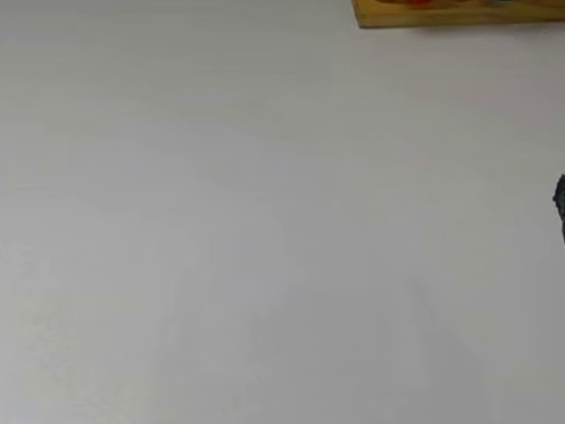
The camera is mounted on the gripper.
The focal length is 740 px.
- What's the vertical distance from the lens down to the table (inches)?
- The camera is 11.4 inches above the table.
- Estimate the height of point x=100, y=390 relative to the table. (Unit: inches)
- Relative to the table, the height of point x=100, y=390 is 0.0 inches.
